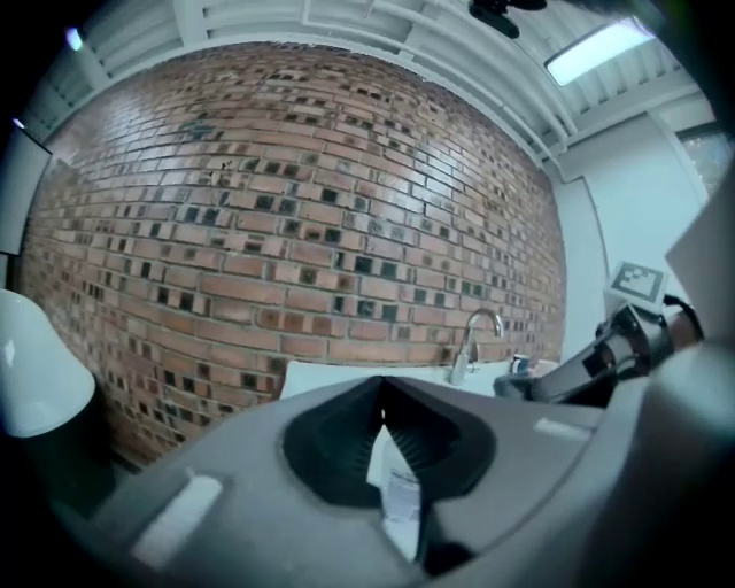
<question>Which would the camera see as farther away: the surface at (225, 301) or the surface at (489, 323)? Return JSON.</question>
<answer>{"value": "surface at (489, 323)"}</answer>
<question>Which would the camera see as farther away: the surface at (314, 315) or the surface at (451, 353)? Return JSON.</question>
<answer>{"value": "surface at (451, 353)"}</answer>
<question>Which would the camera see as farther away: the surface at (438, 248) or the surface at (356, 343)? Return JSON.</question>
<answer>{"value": "surface at (438, 248)"}</answer>
